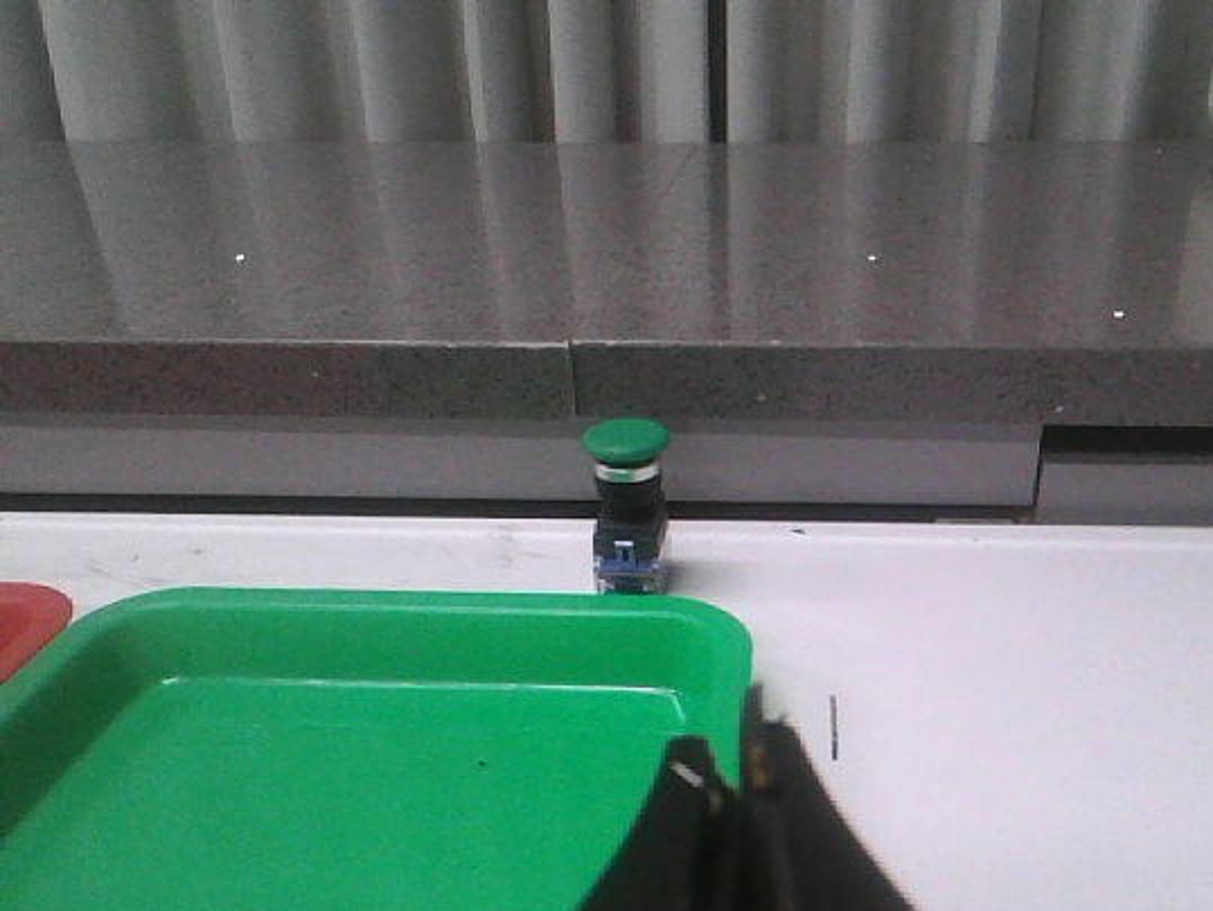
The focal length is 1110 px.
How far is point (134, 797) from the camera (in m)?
0.378
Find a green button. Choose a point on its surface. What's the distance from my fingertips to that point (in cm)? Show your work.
Where the fingertips would meet: at (743, 819), depth ≈ 11.7 cm
Green button: at (627, 440), depth ≈ 46.4 cm
Ahead = object depth − fingertip depth = 46.4 − 11.7 = 34.7 cm
Right of the fingertips ≈ -3.9 cm
Down from the fingertips ≈ -6.3 cm
Distance = √(ahead² + right² + down²) = √(34.7² + (-3.9)² + (-6.3)²) = 35.5 cm
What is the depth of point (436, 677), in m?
0.433
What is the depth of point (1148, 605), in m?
0.484
